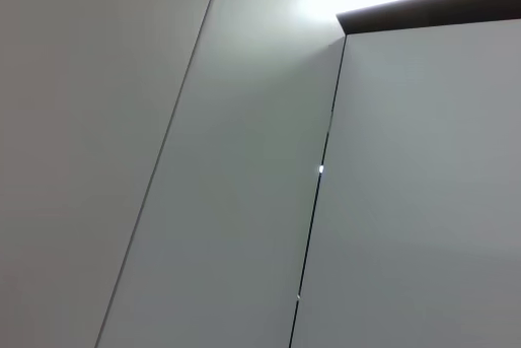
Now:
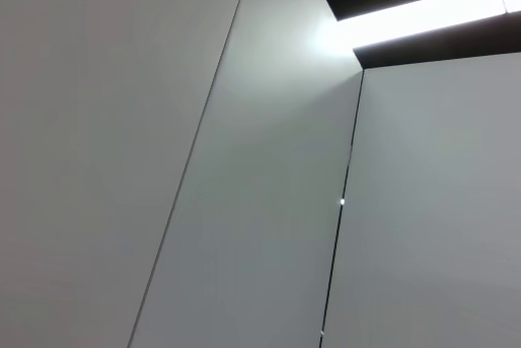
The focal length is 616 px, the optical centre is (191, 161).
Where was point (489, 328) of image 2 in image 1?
[460, 293]
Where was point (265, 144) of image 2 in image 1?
[246, 110]
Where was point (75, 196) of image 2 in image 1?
[53, 160]
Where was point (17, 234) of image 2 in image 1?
out of view
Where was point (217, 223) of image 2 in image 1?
[197, 189]
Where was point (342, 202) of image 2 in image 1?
[320, 169]
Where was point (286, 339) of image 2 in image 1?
[263, 303]
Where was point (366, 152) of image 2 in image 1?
[346, 120]
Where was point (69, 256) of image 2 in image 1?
[47, 220]
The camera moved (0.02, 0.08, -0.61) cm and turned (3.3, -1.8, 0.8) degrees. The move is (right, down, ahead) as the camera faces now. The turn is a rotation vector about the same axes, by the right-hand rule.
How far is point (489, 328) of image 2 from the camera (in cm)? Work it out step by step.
Same point in image 1: (460, 293)
Lens distortion: small
Without the rotation = (460, 293) rotated by (-3.3, 1.8, -0.8) degrees = (490, 329)
Parallax in x = 490 - 489 = 1 px, too small to triangulate
Depth ≈ 81.9 cm
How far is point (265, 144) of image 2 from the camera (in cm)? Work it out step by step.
Same point in image 1: (246, 110)
Lens distortion: small
Without the rotation = (246, 110) rotated by (-3.3, 1.8, -0.8) degrees = (265, 145)
Parallax in y = 145 - 144 = 1 px, too small to triangulate
Depth ≈ 83.5 cm
